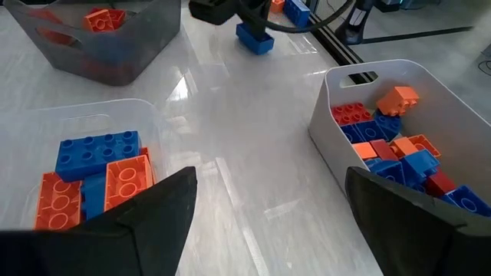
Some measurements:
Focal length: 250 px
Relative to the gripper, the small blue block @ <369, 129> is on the right.
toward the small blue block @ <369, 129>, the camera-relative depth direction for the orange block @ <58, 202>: farther
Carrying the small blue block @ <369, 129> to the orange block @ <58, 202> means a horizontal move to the left in the frame.
